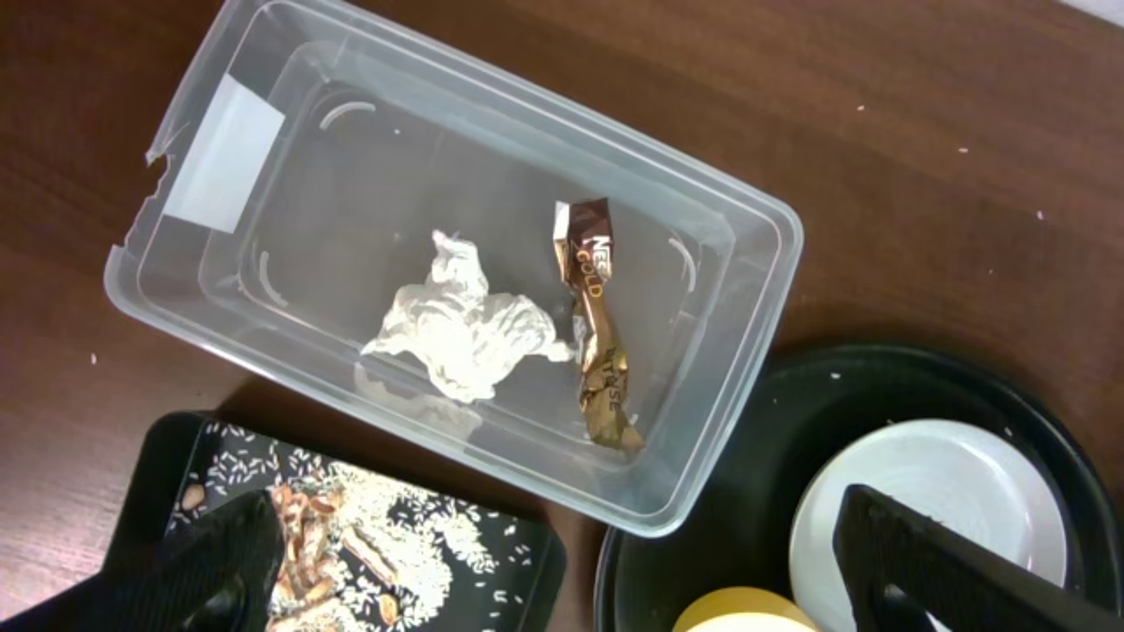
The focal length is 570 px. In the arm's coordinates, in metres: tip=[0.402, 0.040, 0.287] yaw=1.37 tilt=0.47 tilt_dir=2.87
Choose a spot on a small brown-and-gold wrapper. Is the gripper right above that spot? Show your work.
Small brown-and-gold wrapper: pixel (598, 325)
Going straight down, the gripper lands at: (547, 374)
Offset right in the picture ≈ 0.031 m
Offset up in the picture ≈ 0.033 m
Picture right, in the arm's axes = (cos(yaw), sin(yaw)) = (cos(1.37), sin(1.37)) = (0.199, 0.980)
Picture up, in the arm's axes = (-sin(yaw), cos(yaw)) = (-0.980, 0.199)
Move = offset right × picture right + offset up × picture up = 0.031 × (0.199, 0.980) + 0.033 × (-0.980, 0.199) = (-0.026, 0.037) m
Goal = tip + move = (0.402, 0.040) + (-0.026, 0.037) = (0.376, 0.077) m
Distance to move = √((-0.026)² + 0.037²) = 0.045 m
Lined up (within 0.02 m)? 0.045 ≥ 0.02, so no
